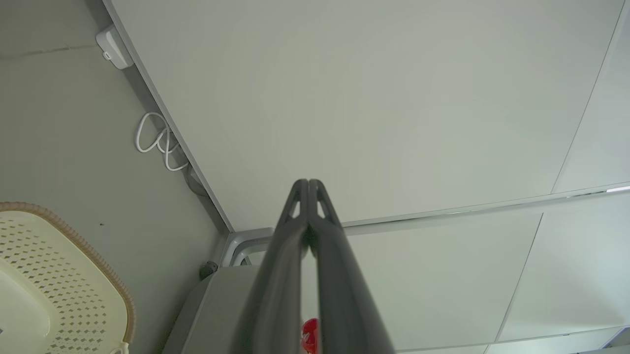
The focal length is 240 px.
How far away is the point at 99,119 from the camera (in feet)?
1.783

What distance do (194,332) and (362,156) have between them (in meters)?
0.645

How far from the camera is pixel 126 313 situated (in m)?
0.383

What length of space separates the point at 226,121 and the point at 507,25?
0.746 meters

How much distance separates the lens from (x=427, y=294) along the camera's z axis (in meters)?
1.081

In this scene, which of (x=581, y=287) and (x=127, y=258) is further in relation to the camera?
(x=581, y=287)

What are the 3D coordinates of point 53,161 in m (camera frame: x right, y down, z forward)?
(-0.503, -0.018, 0.436)

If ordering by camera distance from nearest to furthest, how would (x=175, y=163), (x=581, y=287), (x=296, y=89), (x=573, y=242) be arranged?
(x=296, y=89), (x=175, y=163), (x=573, y=242), (x=581, y=287)

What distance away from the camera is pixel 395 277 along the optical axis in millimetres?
1027

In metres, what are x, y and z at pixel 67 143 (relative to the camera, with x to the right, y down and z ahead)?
(-0.507, -0.054, 0.467)

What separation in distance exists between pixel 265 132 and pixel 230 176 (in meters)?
0.204

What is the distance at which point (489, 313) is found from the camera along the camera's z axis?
1145 millimetres

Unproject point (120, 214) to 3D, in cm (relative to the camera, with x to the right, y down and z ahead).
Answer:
(-46.6, 10.7, 55.9)

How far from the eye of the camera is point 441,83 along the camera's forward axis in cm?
61.5

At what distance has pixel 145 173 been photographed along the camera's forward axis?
25.75 inches

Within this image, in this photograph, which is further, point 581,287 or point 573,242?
point 581,287

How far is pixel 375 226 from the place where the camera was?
0.886 meters

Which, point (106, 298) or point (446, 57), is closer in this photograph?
point (106, 298)

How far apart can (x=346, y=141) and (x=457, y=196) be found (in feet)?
1.424

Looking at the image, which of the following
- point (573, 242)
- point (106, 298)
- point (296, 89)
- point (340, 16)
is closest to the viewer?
point (106, 298)

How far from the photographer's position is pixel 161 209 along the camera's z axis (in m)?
0.687

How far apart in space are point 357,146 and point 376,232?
37.3cm

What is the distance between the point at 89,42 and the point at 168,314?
28.48 inches
